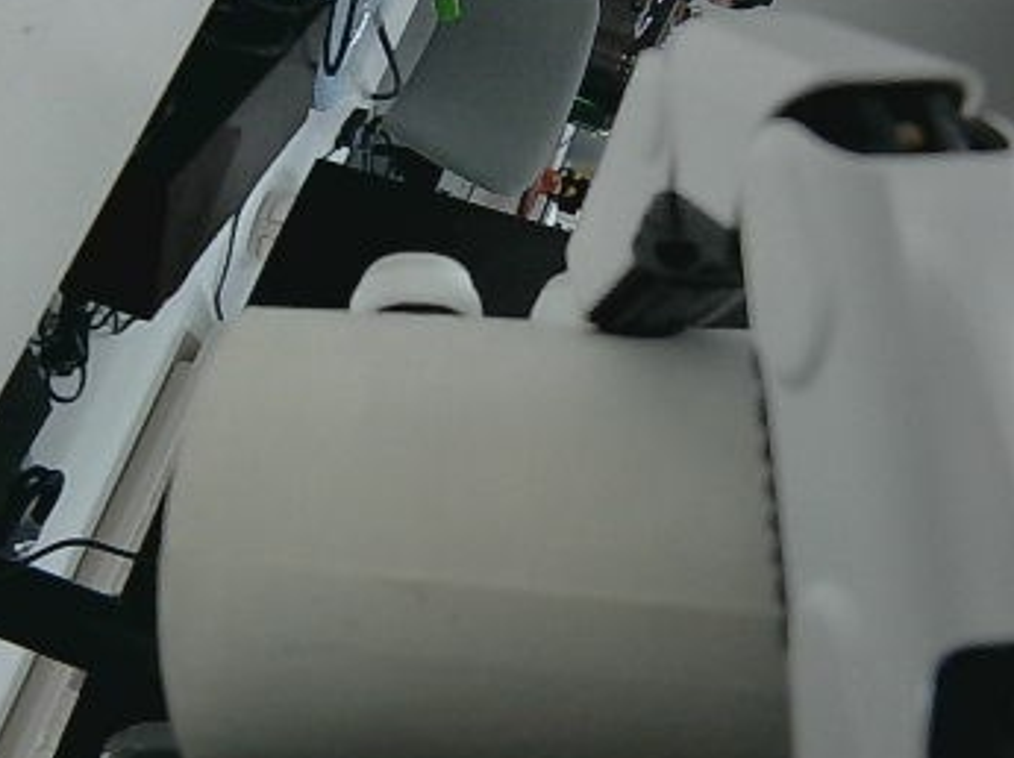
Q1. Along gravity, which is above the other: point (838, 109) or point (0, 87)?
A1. point (838, 109)

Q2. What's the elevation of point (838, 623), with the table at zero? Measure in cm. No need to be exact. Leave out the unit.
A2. 21

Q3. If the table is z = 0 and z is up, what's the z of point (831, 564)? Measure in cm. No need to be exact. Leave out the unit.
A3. 21

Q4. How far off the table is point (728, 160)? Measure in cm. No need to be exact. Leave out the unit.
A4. 19

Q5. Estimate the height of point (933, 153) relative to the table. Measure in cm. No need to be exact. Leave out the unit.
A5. 20

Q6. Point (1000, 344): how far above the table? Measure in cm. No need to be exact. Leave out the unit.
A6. 21

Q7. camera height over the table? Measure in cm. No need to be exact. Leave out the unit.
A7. 19

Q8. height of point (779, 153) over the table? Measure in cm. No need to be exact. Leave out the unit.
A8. 19

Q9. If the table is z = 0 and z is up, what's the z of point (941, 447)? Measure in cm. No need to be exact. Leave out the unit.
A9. 21

